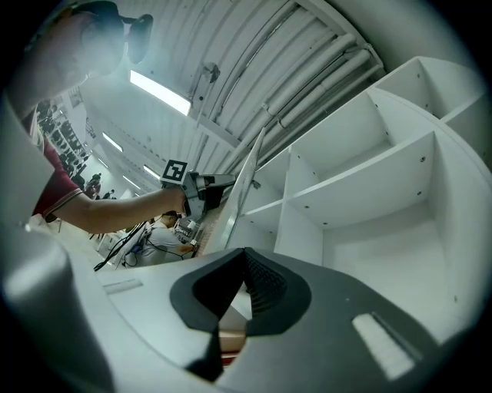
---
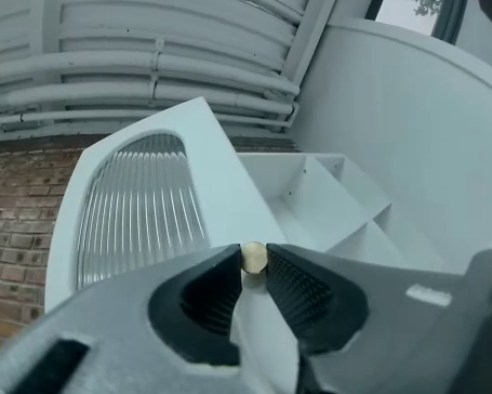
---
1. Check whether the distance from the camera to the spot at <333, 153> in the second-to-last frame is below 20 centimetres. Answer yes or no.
No
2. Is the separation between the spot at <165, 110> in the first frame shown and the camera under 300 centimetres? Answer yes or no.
Yes
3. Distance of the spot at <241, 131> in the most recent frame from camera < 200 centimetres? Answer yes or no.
Yes
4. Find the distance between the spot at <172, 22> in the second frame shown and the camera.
~62.3 centimetres
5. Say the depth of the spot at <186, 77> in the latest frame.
~94.6 centimetres
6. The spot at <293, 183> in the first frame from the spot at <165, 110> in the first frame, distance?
~233.3 centimetres
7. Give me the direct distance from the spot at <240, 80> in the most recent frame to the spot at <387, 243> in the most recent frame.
~101.8 centimetres
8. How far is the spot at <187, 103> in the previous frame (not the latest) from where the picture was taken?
~102.6 centimetres
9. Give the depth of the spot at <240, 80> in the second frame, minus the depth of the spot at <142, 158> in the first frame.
-184.2 centimetres
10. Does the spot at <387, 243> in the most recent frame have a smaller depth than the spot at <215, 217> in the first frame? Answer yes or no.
Yes
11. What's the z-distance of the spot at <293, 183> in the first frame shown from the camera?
~38.6 centimetres
